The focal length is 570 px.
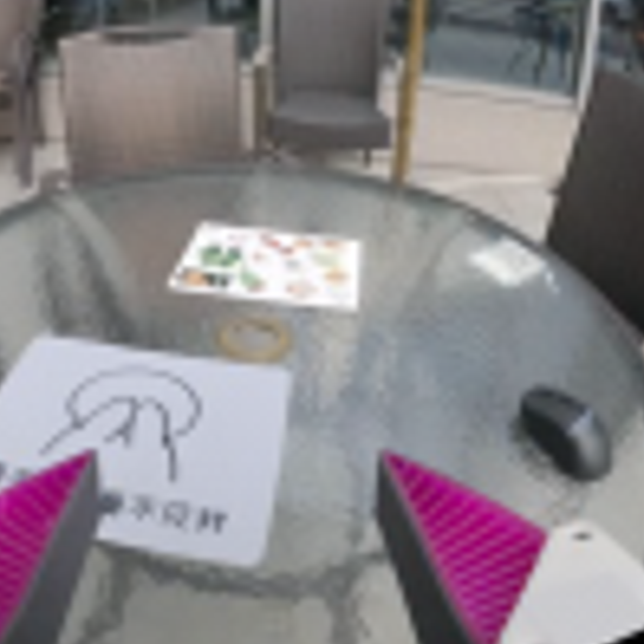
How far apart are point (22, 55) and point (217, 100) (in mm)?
1501

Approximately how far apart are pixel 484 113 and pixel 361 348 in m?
2.795

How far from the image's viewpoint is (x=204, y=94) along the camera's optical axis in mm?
1441

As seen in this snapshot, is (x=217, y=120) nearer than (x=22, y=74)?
Yes

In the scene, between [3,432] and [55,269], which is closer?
[3,432]

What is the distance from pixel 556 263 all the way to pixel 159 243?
1.782 feet

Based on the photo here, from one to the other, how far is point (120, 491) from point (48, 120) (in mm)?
3199

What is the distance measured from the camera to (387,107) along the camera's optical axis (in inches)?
112.11

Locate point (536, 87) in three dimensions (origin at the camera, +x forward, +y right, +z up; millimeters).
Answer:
(3021, 1332, 1325)

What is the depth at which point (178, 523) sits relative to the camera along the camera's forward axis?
39.9 cm

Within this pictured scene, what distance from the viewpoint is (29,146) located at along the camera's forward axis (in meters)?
2.423

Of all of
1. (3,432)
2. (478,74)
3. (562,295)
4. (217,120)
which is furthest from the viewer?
(478,74)

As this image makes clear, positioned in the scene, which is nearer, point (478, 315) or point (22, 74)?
point (478, 315)

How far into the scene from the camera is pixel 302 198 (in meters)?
0.840

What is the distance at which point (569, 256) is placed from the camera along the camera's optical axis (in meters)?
1.352

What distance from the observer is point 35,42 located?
2502 millimetres

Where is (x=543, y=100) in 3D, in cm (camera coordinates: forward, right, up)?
(295.3, 133.1, 121.5)

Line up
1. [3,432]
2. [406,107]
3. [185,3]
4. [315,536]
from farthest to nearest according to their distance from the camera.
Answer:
[185,3]
[406,107]
[3,432]
[315,536]

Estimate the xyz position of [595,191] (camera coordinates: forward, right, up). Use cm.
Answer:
(124.7, 67.7, 28.7)

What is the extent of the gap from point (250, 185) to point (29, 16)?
8.331 feet

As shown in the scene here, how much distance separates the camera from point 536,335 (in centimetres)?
62.4

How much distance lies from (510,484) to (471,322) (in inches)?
8.82

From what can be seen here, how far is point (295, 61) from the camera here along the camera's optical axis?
247.2cm
